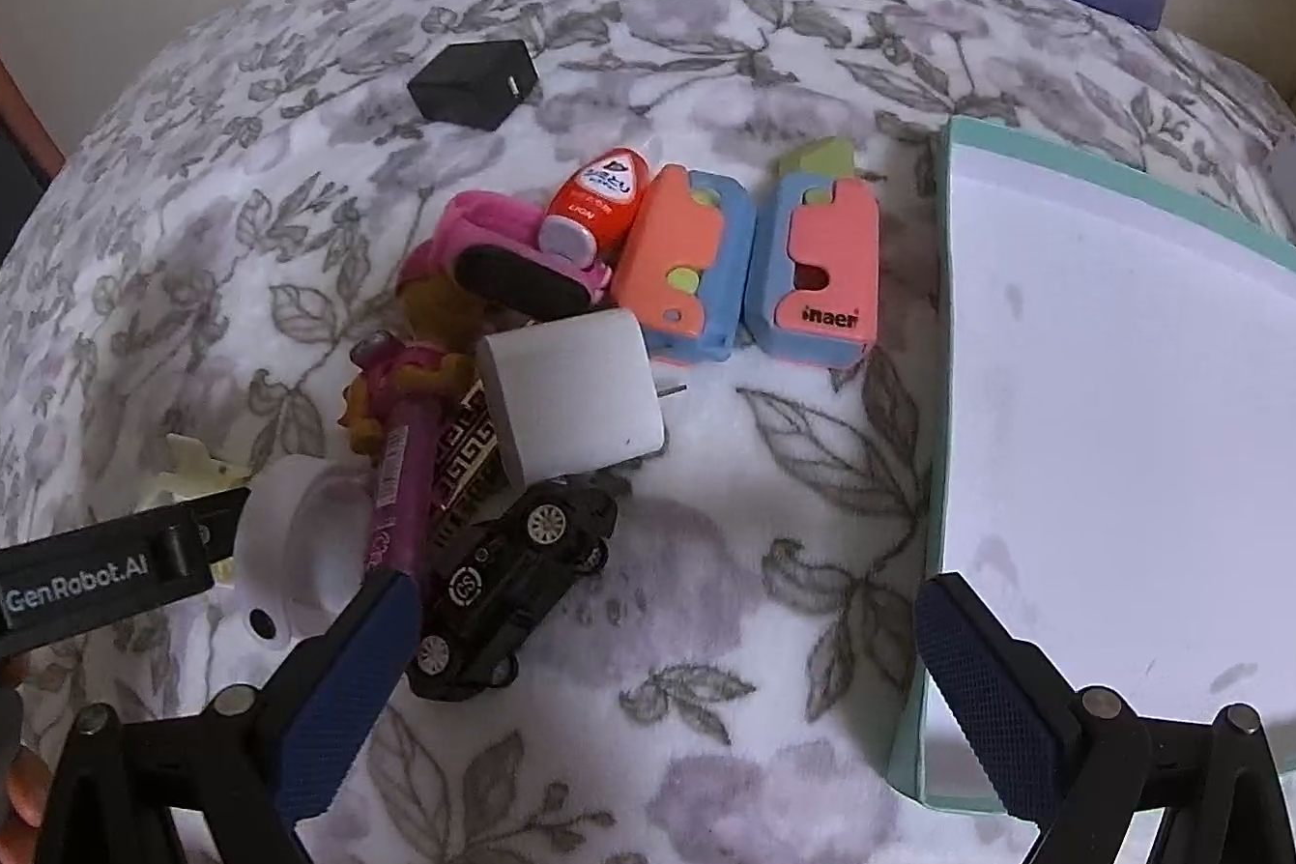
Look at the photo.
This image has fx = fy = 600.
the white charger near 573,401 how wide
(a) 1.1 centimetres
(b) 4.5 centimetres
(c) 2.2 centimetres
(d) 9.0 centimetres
b
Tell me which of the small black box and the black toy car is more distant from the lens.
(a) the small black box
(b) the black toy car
a
